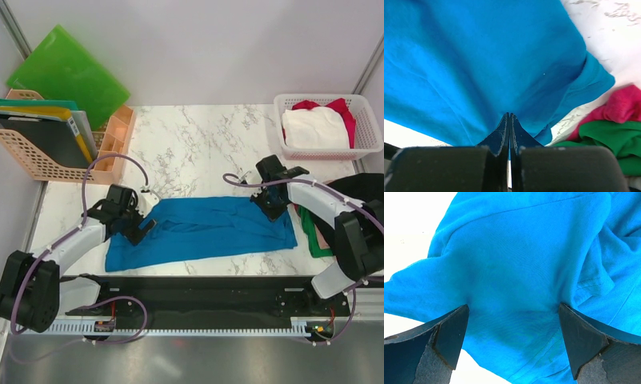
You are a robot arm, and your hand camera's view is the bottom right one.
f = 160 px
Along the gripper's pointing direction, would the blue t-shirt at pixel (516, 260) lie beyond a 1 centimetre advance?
Yep

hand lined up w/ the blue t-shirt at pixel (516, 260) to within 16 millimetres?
Nope

